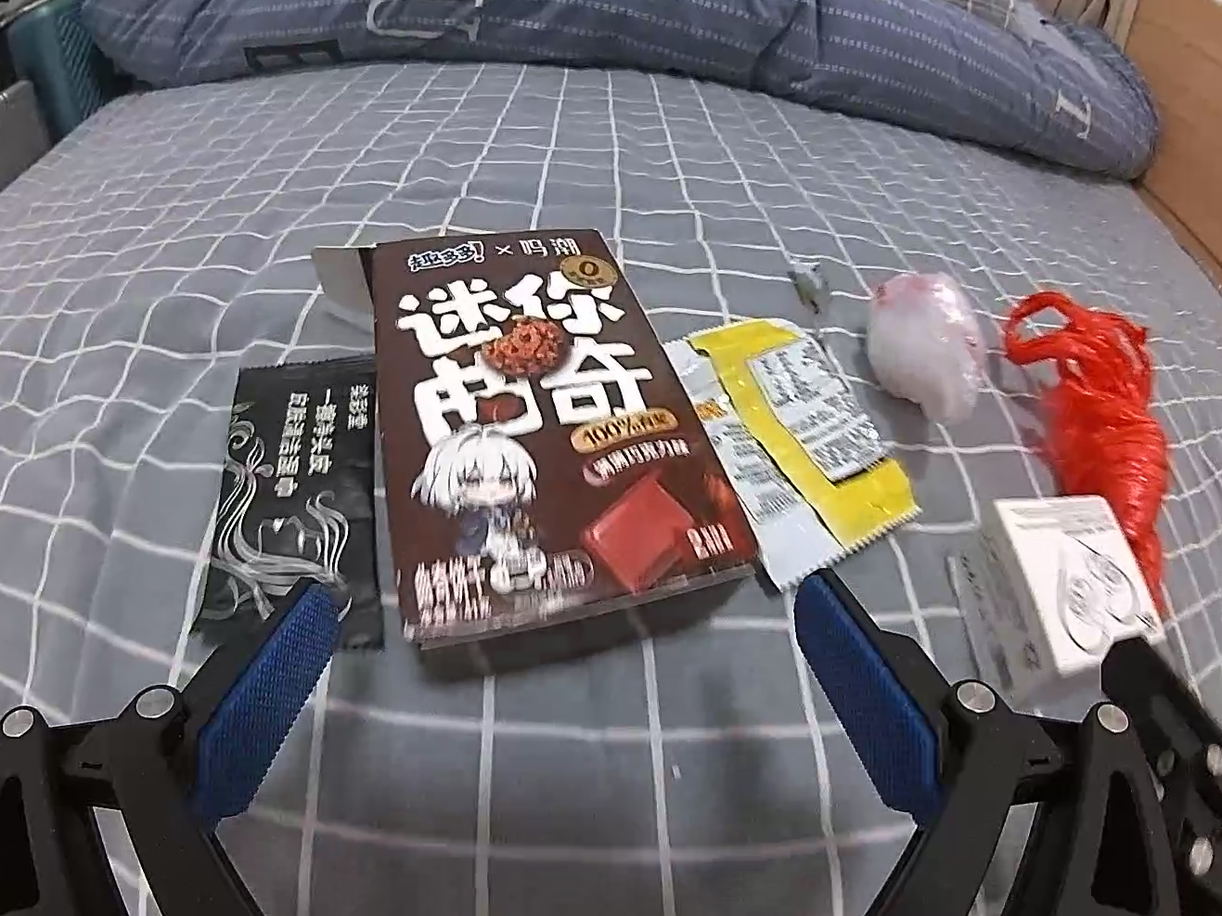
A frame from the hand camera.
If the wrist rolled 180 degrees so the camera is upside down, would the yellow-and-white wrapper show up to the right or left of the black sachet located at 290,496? Left.
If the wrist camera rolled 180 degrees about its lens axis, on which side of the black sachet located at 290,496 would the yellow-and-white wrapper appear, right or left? Left.
